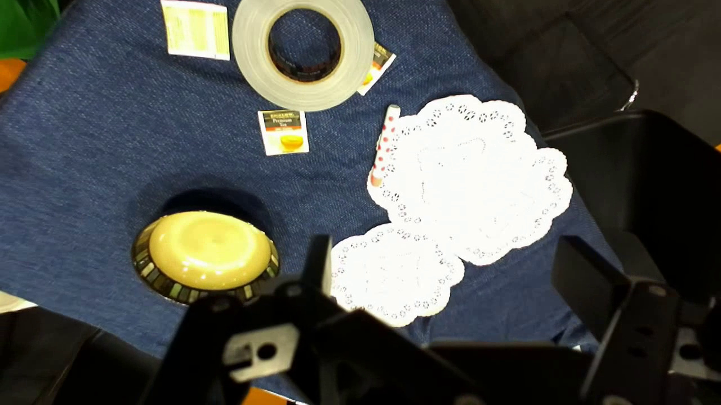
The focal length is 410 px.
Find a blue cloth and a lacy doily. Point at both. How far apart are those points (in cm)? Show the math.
Blue cloth: pixel (128, 118), depth ≈ 49.8 cm
Lacy doily: pixel (476, 189), depth ≈ 65.0 cm
Offset in the image plane ≈ 46.7 cm
Depth offset = 65.0 − 49.8 = 15.2 cm
Straight-line distance = √(offset in the image plane² + depth offset²) = √(46.7² + 15.2²) = 49.1 cm
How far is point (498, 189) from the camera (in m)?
0.657
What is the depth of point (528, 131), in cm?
61.1
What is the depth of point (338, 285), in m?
0.740
